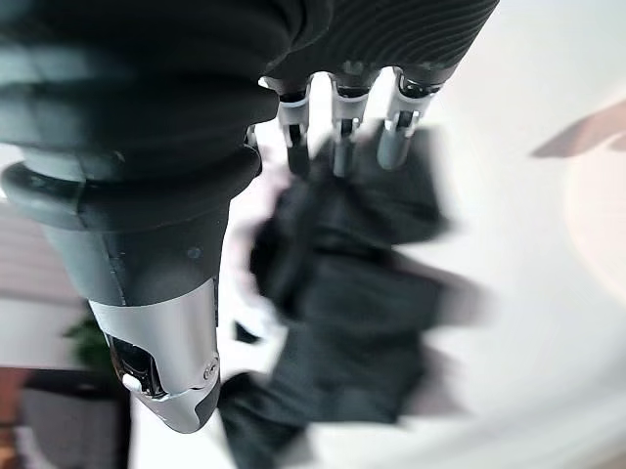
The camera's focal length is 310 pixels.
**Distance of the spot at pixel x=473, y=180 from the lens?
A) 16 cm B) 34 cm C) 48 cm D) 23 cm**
D)

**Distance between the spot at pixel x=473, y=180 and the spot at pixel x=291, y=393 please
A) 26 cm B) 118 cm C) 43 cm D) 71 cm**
A)

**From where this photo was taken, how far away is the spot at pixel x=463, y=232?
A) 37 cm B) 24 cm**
B)

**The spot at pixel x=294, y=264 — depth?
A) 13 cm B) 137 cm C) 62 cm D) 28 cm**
D)

